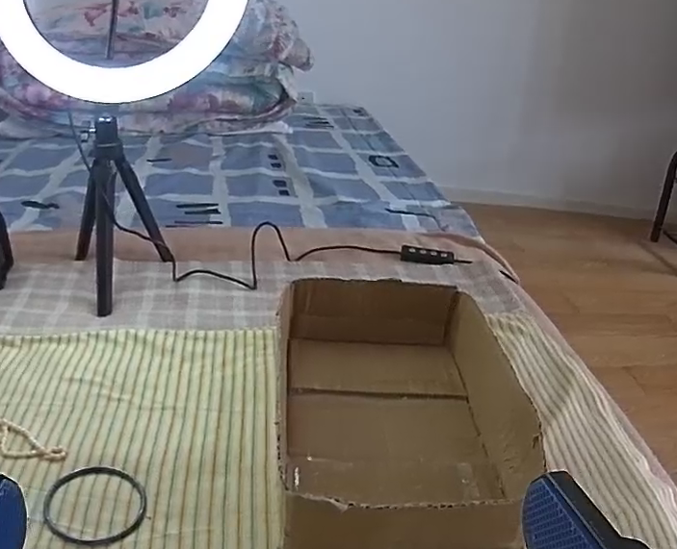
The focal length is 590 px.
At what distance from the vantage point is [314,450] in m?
0.42

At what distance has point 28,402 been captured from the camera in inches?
16.81

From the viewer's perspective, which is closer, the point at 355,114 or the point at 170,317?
the point at 170,317

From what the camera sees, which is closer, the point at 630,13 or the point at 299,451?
the point at 299,451

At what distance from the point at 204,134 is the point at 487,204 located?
3.624 feet

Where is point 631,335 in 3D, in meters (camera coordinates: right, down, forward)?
(0.715, 0.137, 1.314)

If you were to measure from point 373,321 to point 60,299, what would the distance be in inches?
12.95

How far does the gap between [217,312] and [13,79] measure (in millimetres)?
936

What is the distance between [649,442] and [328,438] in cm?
81.4

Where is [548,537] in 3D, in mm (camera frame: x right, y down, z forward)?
(38, 46, 94)

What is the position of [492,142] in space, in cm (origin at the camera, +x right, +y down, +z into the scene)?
(53.0, -45.0, 195.0)

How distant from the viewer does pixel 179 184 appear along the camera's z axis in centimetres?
99.5

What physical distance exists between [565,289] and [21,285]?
1.31m

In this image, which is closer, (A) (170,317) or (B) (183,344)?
(B) (183,344)

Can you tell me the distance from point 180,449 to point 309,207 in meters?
0.58

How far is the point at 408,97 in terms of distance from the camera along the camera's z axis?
6.056 feet

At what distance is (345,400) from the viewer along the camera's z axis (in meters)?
0.47

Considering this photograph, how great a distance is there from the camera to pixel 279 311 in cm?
47.1

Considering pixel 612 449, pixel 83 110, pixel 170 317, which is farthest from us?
pixel 83 110

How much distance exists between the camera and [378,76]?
180.3cm

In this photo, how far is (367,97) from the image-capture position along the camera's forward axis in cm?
182.9

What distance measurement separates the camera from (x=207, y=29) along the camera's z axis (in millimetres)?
514

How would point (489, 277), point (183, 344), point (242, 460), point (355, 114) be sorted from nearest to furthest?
point (242, 460)
point (183, 344)
point (489, 277)
point (355, 114)
